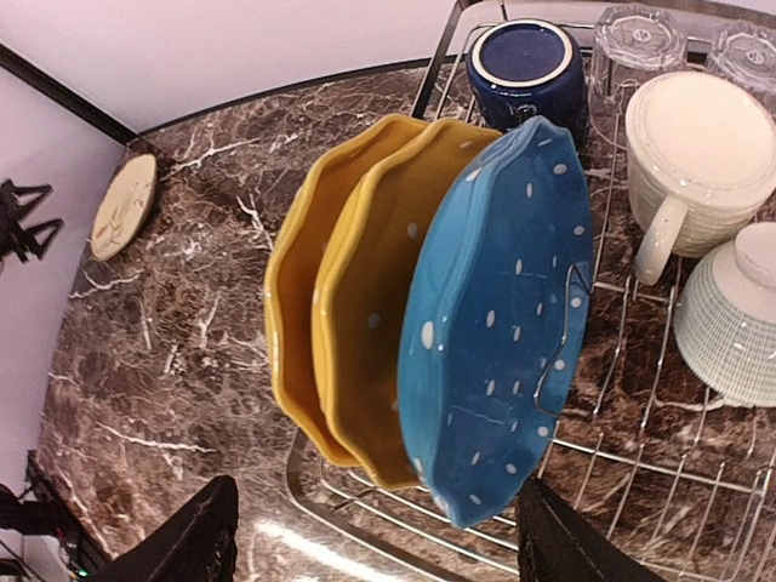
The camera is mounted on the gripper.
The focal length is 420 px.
An arrow drawn on the photo from the cream mug at <701, 138> to the dark navy mug at <524, 66> points which way horizontally, left or right?
Left.

If someone at the camera is told to take the rightmost of the two, which do they pick, the dark navy mug at <524, 66> or the cream mug at <701, 138>?
The cream mug.

